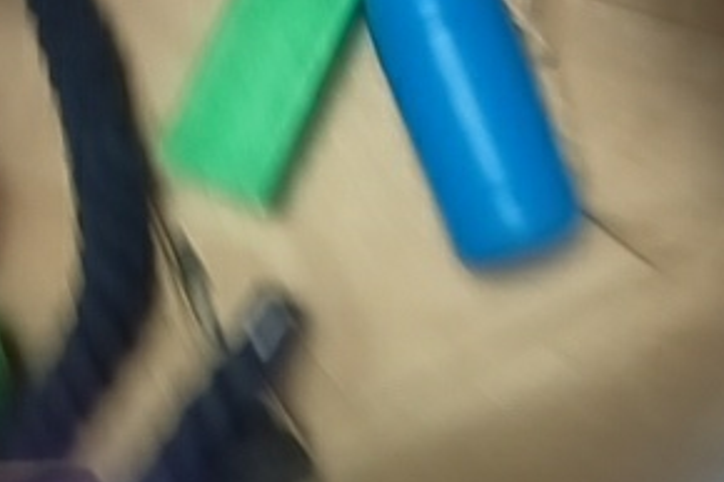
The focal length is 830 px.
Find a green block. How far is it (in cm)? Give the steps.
Pixel: (265, 68)
Edge pixels: (206, 50), (318, 98)
Apparent size = sqrt((318 - 206)^2 + (98 - 50)^2) = 122 px
Physical size: about 3.0 cm
Depth = focal length * physical size / apparent size = 830 * 3.0 / 122 = 20.4 cm
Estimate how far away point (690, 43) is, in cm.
20.9
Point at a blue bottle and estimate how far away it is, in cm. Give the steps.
Pixel: (453, 56)
Edge pixels: (381, 62), (509, 12)
Apparent size = sqrt((509 - 381)^2 + (62 - 12)^2) = 137 px
Physical size: about 3.2 cm
Depth = focal length * physical size / apparent size = 830 * 3.2 / 137 = 19.4 cm
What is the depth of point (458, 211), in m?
0.19
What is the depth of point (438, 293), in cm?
21.0
